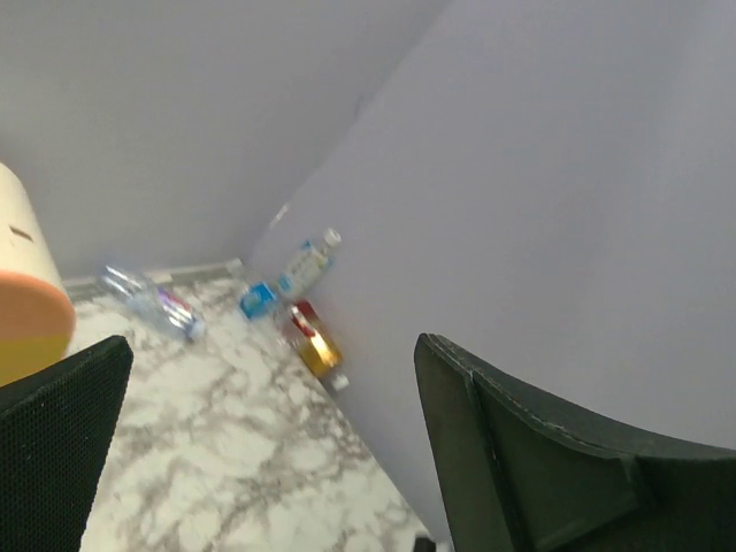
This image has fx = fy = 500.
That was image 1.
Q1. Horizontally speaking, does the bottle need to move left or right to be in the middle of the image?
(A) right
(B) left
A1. A

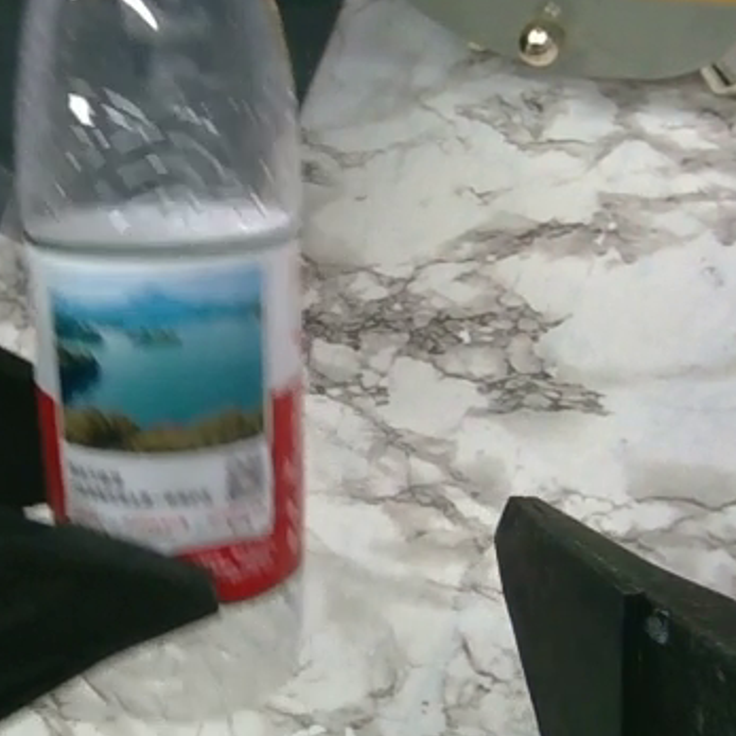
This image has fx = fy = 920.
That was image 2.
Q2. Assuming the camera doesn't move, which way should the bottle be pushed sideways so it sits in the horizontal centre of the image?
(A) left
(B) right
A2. B

